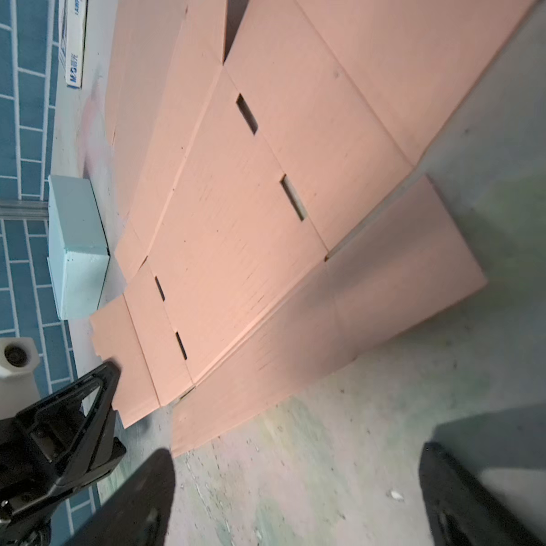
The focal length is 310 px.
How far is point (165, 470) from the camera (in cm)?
8.7
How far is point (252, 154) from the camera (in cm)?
13.9
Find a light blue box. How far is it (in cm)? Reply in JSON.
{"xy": [78, 241], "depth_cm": 34.3}
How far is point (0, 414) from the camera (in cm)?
25.3
